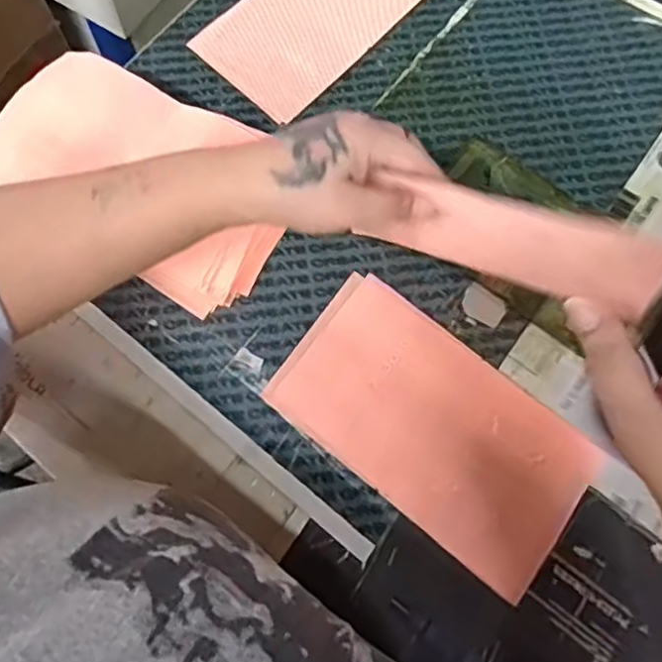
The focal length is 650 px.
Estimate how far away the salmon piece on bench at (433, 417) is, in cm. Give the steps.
Edge pixels: (306, 334), (562, 533)
Physical span ≈ 21.0 cm
Apparent span = √((562 − 306)² + (533 − 334)²) = 324 px
Distance from the camera = focal length × physical span / apparent span = 650 × 21.0 / 324 = 42.1 cm
